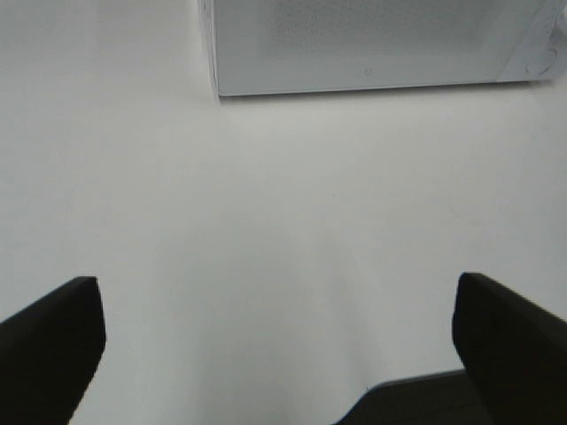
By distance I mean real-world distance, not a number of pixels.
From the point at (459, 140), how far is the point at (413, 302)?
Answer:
207 mm
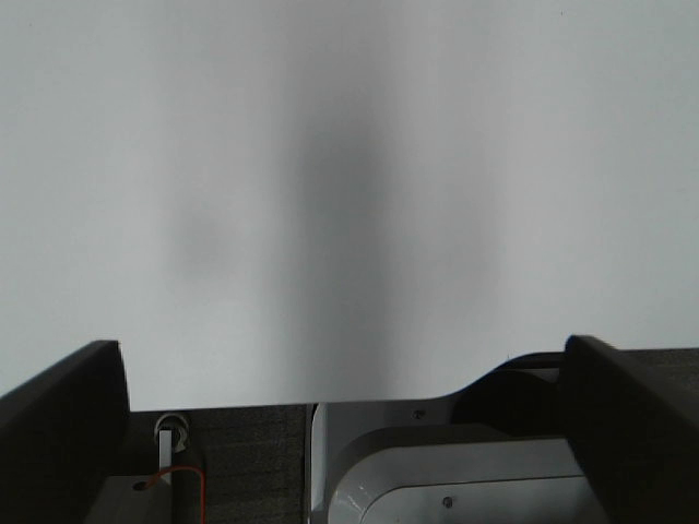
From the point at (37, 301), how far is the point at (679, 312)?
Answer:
338 mm
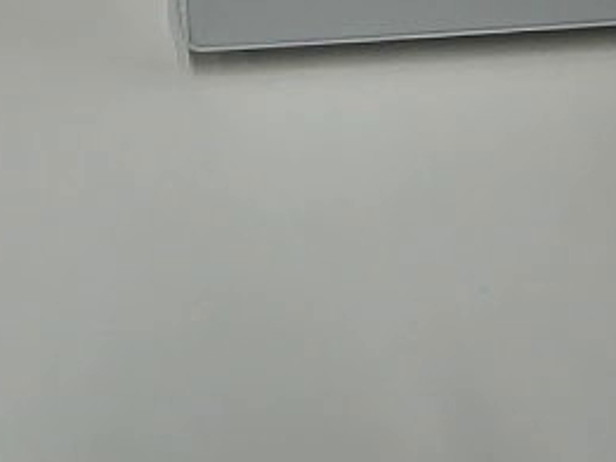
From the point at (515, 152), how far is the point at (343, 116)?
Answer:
78 mm
